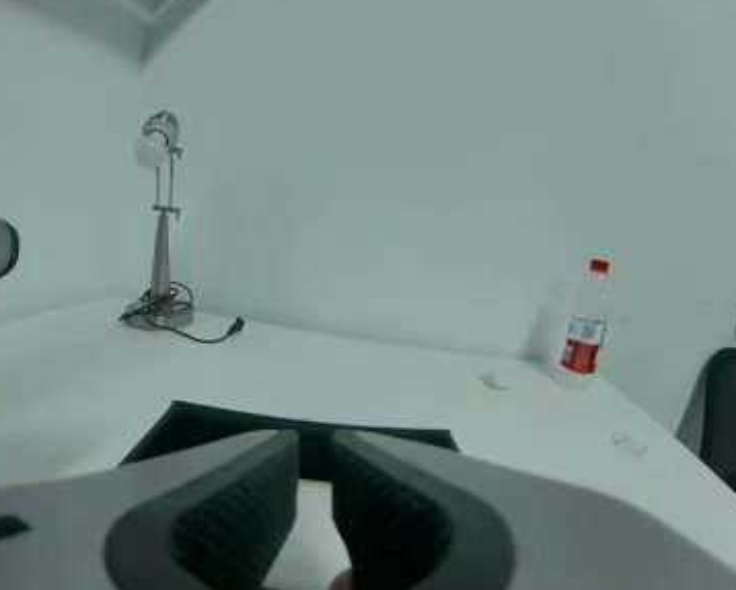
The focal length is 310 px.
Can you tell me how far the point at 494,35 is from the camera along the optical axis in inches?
20.44

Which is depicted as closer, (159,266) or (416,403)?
(416,403)

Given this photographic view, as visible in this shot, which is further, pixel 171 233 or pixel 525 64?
pixel 171 233

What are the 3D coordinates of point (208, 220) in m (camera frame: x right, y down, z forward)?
(-0.376, -0.177, 0.661)

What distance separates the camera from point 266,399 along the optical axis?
0.381 metres

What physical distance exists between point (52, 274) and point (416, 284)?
0.820 m

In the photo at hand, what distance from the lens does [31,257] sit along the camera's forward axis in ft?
1.394

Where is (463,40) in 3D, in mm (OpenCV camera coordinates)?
(220, -516, 529)

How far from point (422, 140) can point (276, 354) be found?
49.5 centimetres

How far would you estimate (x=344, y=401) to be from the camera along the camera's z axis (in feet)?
1.342

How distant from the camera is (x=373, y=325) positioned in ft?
2.161

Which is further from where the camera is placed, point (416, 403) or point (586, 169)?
point (586, 169)

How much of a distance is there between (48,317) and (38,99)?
0.489 m

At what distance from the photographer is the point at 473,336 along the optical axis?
641 mm

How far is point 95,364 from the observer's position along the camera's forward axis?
1.155 ft

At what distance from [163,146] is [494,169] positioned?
58.6 cm

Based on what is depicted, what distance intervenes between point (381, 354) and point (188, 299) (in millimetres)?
480

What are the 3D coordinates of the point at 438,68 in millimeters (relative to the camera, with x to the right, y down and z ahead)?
(161, -452, 547)

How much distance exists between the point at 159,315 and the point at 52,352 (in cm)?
21.5

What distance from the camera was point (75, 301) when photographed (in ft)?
1.812

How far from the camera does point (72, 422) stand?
23.4 centimetres
